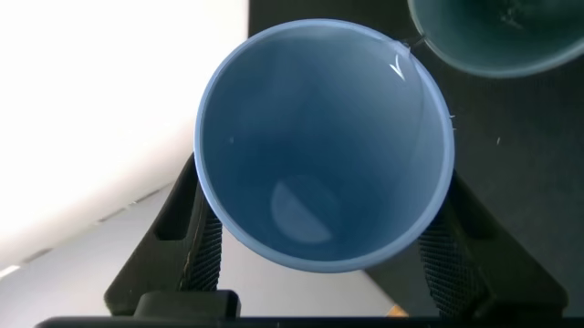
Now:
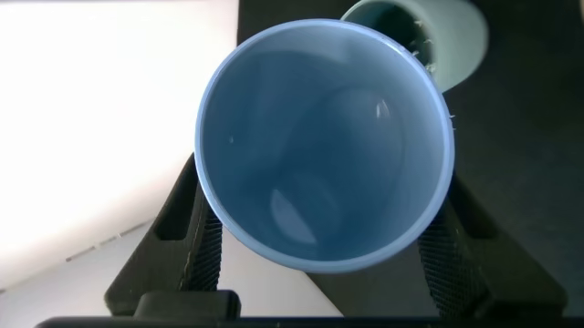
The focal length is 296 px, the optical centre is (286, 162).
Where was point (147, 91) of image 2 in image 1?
[146, 40]
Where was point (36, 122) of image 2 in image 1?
[18, 83]
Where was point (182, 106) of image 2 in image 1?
[189, 57]
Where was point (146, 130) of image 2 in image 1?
[150, 88]
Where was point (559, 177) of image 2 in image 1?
out of view
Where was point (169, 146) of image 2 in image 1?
[178, 105]
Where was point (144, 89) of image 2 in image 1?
[142, 38]
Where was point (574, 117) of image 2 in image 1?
out of view
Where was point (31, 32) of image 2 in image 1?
out of view
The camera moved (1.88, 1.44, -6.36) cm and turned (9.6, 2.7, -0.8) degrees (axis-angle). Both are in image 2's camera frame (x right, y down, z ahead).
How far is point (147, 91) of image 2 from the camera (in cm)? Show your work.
Same point in image 1: (146, 40)
Lens distortion: small
Corrected for the turn = (146, 40) rotated by (-9.6, -2.7, 0.8) degrees = (138, 91)
Parallax in x = 138 - 147 = -9 px, too small to triangulate
Estimated depth ≈ 42.0 cm
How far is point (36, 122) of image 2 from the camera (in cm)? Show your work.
Same point in image 1: (18, 83)
Lens distortion: small
Corrected for the turn = (18, 83) rotated by (-9.6, -2.7, 0.8) degrees = (1, 128)
Parallax in x = 1 - 36 = -35 px
Pixels from centre = 1 - 286 = -285 px
Depth = (focal length × move right - pixels from centre × move ahead) / parallax = (296 × 1.88 - (-285) × (-6.36)) / (-35) = (556.48 - 1812.6) / (-35) = -1256.12 / (-35) = 35.9 cm
